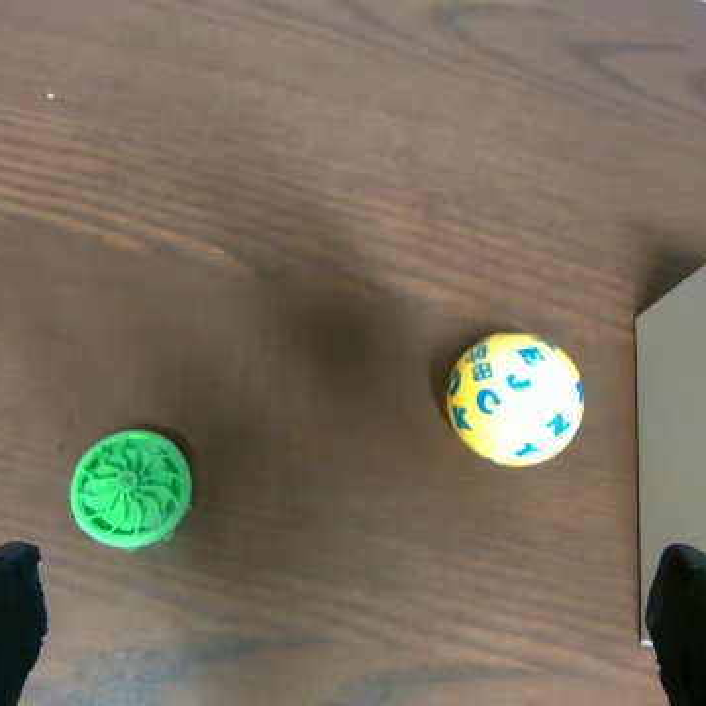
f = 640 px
Assuming the axes x right, y down, z forward, what is the location of the small green ridged disc in mm relative to the camera?
(-91, 59, 279)

Estimate the offset from the camera to the yellow ball in mm, expressed along x right, y down, z forward.
(79, 21, 287)

